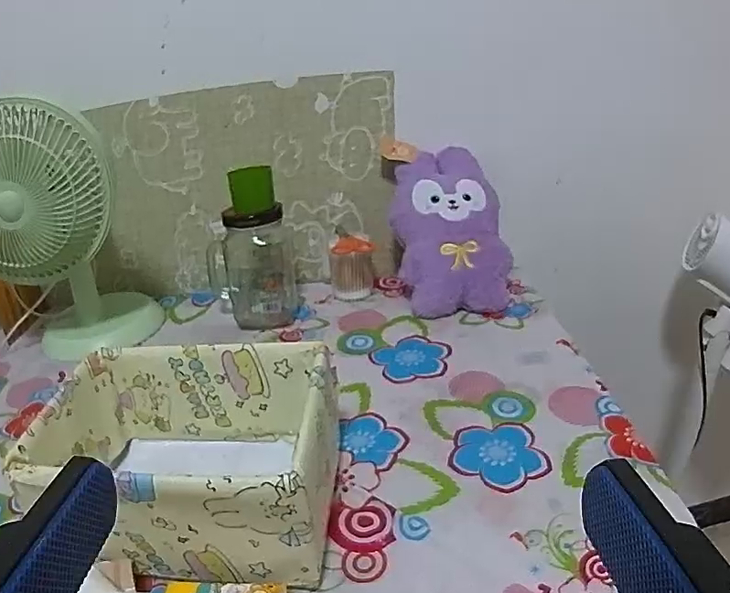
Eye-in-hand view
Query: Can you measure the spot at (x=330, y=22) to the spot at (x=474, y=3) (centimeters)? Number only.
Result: 19.2
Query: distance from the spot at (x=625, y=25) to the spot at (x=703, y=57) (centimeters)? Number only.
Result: 14.8
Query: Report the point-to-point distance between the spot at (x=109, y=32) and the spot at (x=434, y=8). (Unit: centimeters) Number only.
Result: 43.7
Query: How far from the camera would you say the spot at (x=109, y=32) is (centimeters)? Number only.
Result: 64.7
